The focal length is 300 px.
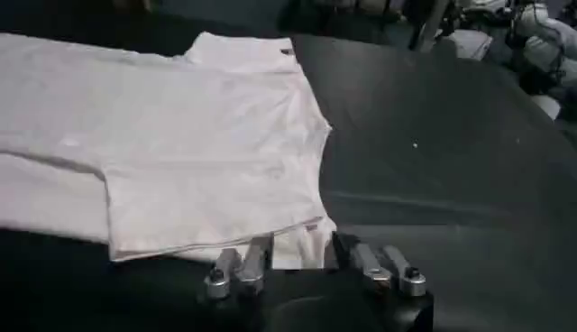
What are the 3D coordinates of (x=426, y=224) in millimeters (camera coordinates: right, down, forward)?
(137, 55, 294)

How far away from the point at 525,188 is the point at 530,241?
86 mm

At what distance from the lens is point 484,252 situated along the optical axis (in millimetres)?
276

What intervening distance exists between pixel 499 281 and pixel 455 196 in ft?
0.324

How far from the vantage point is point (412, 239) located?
279 millimetres

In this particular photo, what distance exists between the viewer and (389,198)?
31.4 centimetres

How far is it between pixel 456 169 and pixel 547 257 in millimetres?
125

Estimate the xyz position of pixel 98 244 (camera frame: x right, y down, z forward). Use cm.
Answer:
(-16.1, 6.2, 24.4)

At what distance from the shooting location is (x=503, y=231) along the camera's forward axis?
0.296m

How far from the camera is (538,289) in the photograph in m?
0.253

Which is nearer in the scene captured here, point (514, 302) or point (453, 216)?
point (514, 302)

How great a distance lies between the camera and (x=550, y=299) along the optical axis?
0.248 metres

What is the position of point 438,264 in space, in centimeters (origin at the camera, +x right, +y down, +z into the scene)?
(13.3, 8.5, 26.1)

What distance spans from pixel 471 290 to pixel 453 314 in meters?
0.033

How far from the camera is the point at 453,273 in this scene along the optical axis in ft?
0.839

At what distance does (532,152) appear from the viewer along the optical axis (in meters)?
0.401

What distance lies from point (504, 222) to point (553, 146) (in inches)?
8.19

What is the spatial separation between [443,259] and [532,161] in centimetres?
23.9

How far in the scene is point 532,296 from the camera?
0.247m
